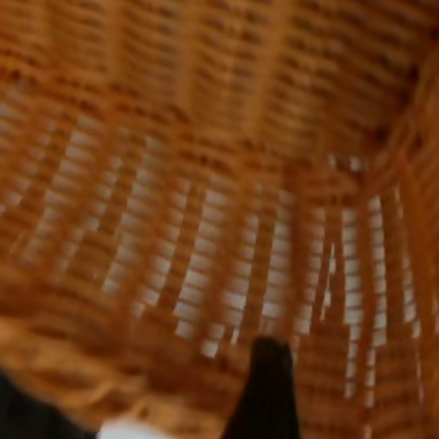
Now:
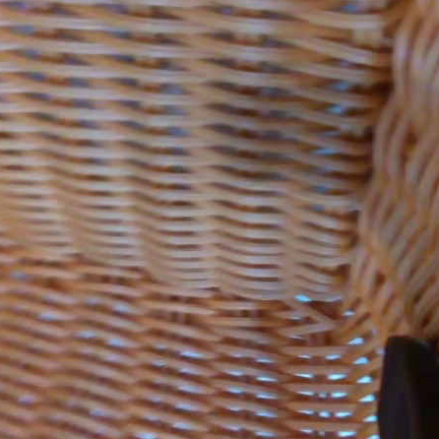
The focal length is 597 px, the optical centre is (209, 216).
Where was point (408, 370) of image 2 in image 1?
on the gripper
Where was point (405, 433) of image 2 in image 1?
on the gripper
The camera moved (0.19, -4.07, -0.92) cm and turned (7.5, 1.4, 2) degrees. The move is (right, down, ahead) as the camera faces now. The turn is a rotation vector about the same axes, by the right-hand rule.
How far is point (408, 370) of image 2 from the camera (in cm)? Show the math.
Match in image 1: it moves with the camera, so can't triangulate
Depth ≈ 10.7 cm
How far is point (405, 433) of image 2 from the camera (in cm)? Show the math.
Match in image 1: it moves with the camera, so can't triangulate
Depth ≈ 9.0 cm
